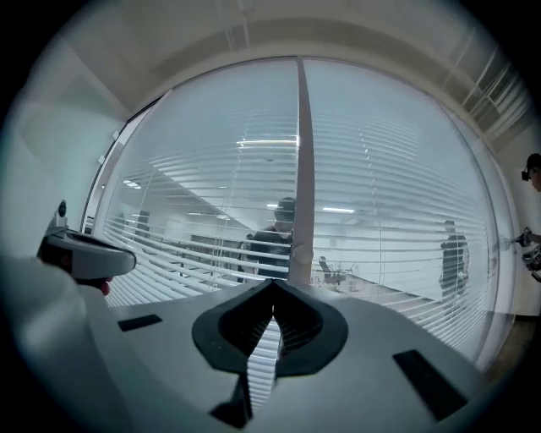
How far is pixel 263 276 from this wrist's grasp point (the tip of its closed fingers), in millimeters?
112

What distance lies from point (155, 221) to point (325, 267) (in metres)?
0.42

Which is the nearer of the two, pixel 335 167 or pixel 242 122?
pixel 335 167

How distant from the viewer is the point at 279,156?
26.8 centimetres

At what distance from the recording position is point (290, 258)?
0.643ft

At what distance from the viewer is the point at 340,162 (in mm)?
235

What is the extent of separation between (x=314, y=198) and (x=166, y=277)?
36.0cm

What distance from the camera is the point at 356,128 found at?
25.6 centimetres

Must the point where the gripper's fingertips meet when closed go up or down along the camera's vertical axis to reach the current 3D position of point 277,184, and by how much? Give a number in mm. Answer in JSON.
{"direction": "up", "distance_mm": 114}

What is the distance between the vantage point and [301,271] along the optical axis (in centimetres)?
18.6

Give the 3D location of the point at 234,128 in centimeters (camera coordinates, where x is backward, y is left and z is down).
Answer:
(-31.9, 10.6, -24.9)

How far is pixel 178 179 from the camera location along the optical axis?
30.1 centimetres

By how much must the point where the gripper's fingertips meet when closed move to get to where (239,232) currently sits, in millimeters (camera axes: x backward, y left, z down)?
(-133, 54, -19)

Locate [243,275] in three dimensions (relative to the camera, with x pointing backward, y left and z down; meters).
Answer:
(-0.212, 0.050, 0.107)

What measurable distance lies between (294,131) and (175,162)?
35.8 centimetres

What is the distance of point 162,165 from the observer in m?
0.33

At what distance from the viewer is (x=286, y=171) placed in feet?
0.83

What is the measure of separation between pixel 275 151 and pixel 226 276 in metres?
0.28

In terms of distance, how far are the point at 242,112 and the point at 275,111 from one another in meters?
0.11

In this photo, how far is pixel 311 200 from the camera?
0.707 feet

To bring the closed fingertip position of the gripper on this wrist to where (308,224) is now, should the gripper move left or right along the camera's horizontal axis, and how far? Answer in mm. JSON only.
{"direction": "right", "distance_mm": 67}

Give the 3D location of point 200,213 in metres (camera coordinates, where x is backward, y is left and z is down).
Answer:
(-0.265, 0.159, -0.004)

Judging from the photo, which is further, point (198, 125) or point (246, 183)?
point (198, 125)

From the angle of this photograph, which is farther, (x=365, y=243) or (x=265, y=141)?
(x=265, y=141)

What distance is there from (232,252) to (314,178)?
0.21 m
